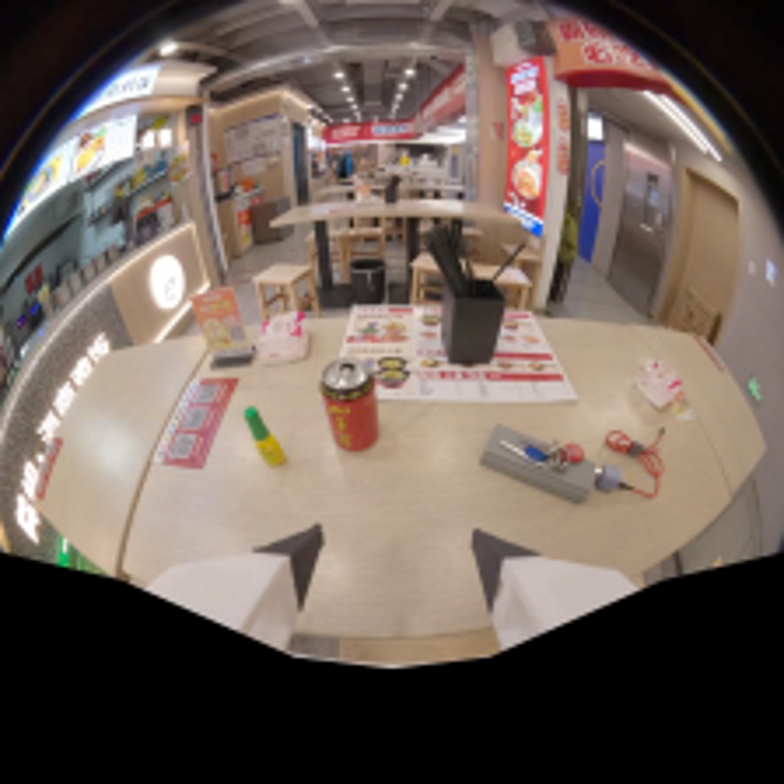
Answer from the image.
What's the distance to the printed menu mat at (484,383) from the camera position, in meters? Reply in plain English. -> Along the camera's viewing axis, the printed menu mat at (484,383) is 0.484 meters out.
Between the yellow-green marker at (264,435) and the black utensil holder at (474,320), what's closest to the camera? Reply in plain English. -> Looking at the yellow-green marker at (264,435) and the black utensil holder at (474,320), the camera sits closer to the yellow-green marker.
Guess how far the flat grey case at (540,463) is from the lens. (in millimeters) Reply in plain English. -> The z-distance from the camera to the flat grey case at (540,463) is 334 millimeters.
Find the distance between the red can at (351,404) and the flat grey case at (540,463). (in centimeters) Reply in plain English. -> A straight line from the red can at (351,404) to the flat grey case at (540,463) would be 23.6 centimeters long.
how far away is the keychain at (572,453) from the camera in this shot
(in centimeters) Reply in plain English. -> In camera coordinates, the keychain at (572,453) has a depth of 33.5 centimeters.
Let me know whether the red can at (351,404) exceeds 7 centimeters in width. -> no
